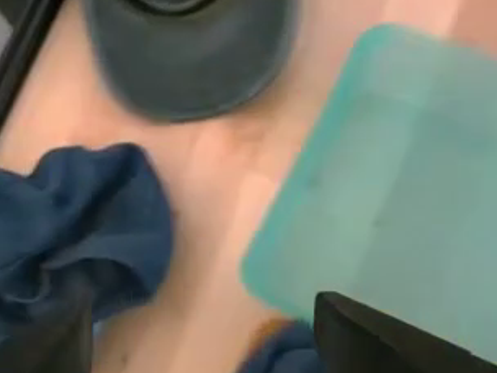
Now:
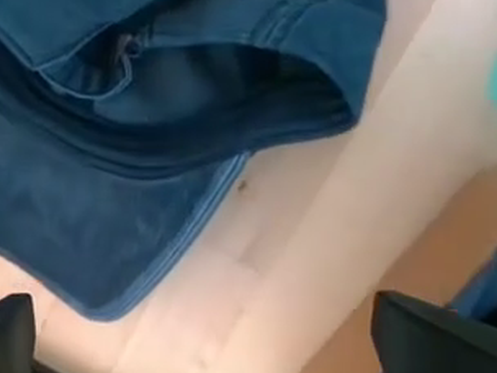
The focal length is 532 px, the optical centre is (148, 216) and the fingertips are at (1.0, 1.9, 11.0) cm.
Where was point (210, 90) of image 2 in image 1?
[95, 292]
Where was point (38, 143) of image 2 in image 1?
out of view
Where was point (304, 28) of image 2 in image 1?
[123, 247]
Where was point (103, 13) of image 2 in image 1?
[22, 246]
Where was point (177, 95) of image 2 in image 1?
[78, 297]
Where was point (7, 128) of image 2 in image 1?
out of view
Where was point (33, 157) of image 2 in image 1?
out of view
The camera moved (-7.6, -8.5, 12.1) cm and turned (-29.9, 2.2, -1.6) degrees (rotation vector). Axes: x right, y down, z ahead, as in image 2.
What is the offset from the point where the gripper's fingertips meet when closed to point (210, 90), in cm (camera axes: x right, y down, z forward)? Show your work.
Same point in image 1: (95, 292)
Lens distortion: small
Corrected for the turn = (95, 292) rotated by (29.9, -2.2, 1.6) degrees = (71, 1)
Parallax in x = 71 - 210 = -139 px
Pixels from centre = 71 - 148 = -77 px
Depth = (focal length * move right - pixels from centre * move ahead) / parallax = (532 * (-7.6) - (-77) * 12.1) / (-139) = (-4043.2 - (-931.7)) / (-139) = -3111.5 / (-139) = 22.4 cm
Right of the camera = (x - centre x) * depth / focal length = (210 - 148) * 22.4 / 532 = 2.6 cm
Down from the camera = (y - centre y) * depth / focal length = (90 - 216) * 22.4 / 532 = -5.3 cm
From the fingertips = (right, down, depth) - fingertips = (2.6, -5.3, 22.4) - (1.0, 1.9, 11.0) = (1.6, -7.2, 11.4) cm
Would the fingertips close on that exact spot? no
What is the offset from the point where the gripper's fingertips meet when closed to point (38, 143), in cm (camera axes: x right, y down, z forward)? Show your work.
Same point in image 1: out of view, so can't triangulate
Depth by eye ≈ 24.4 cm
Right of the camera = (x - centre x) * depth / focal length = (38 - 148) * 24.4 / 532 = -5.0 cm
Down from the camera = (y - centre y) * depth / focal length = (143 - 216) * 24.4 / 532 = -3.3 cm
From the fingertips = (right, down, depth) - fingertips = (-5.0, -3.3, 24.4) - (1.0, 1.9, 11.0) = (-6.0, -5.2, 13.4) cm
Would the fingertips close on that exact spot? no
